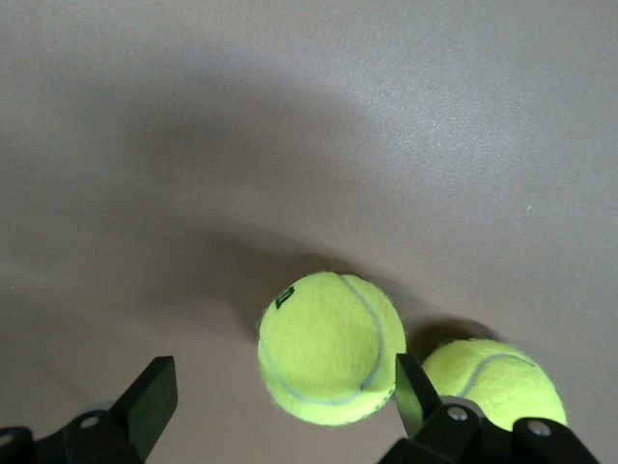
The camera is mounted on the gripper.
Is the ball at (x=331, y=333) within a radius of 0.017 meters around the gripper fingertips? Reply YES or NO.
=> NO
